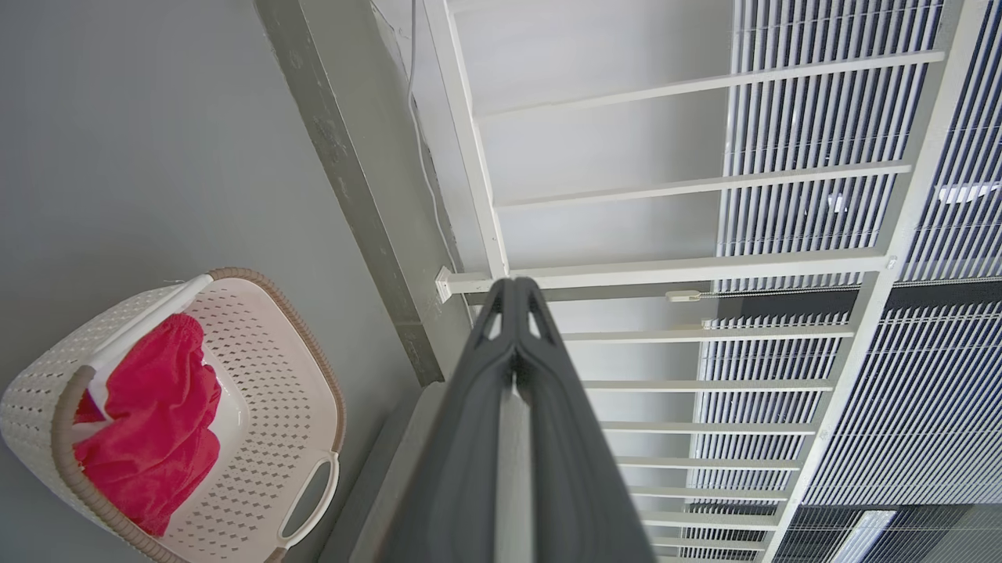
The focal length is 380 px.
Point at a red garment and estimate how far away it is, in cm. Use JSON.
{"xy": [147, 456], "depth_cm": 29.4}
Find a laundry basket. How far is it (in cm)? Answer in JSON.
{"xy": [276, 427], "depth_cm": 49.4}
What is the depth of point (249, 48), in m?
0.548
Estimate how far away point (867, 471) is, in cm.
118.8
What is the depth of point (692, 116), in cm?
88.5
